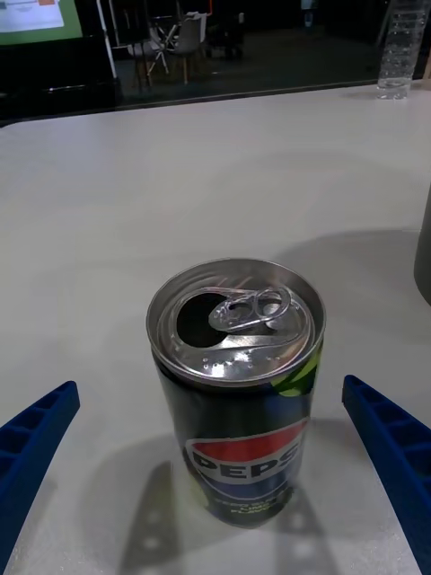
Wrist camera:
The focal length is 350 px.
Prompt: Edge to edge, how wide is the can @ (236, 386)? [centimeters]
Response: 4.7 centimeters

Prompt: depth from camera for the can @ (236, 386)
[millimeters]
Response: 87 millimeters

